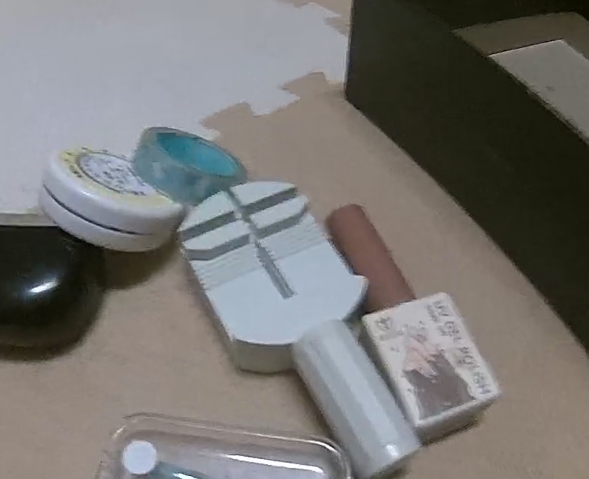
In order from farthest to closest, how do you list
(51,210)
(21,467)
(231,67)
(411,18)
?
(231,67) → (411,18) → (51,210) → (21,467)

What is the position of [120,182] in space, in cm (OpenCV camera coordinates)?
(-6.0, -2.1, 18.7)

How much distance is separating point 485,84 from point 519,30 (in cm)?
16.2

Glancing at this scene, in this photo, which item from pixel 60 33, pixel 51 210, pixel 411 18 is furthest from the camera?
pixel 60 33

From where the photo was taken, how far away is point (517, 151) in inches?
7.45

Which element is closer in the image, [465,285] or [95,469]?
[95,469]

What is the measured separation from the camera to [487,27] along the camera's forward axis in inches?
11.60

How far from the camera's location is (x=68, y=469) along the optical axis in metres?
0.153

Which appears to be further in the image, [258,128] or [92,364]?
[258,128]

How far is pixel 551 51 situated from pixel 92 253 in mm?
307

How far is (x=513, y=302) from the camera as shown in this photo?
0.670 feet

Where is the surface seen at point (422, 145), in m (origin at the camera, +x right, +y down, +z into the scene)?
(0.057, -0.043, 0.238)

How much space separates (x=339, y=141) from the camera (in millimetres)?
254

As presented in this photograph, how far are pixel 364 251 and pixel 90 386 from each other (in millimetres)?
105

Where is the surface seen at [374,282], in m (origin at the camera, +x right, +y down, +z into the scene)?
(0.027, 0.014, 0.185)

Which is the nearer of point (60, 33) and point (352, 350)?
point (352, 350)

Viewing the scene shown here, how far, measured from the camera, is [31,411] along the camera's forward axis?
6.48 inches

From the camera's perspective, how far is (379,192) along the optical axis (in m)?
0.235

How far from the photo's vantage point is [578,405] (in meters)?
0.178

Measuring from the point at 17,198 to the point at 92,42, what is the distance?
0.435ft

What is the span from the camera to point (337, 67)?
0.964 ft

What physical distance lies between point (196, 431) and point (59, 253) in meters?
0.075

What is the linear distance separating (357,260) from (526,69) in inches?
7.93
